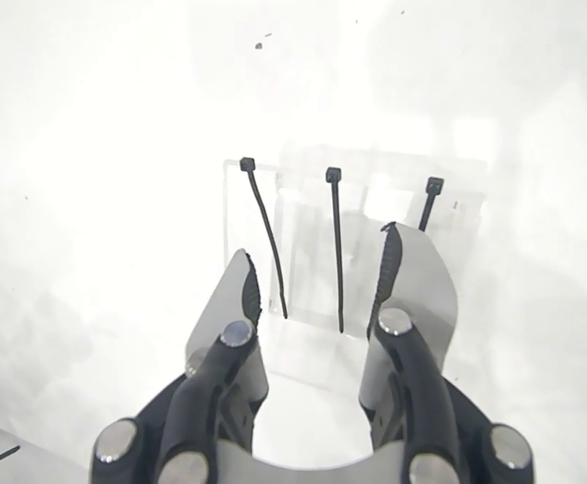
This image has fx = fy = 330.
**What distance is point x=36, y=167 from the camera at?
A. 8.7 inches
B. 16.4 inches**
A

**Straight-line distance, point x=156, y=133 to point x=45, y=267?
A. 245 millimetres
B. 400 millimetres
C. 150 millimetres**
C

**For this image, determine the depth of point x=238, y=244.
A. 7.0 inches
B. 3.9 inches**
A

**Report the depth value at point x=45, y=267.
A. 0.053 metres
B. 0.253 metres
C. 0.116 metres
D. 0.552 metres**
B

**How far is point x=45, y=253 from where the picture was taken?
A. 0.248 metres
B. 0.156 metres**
A

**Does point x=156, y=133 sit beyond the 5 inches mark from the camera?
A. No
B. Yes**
B

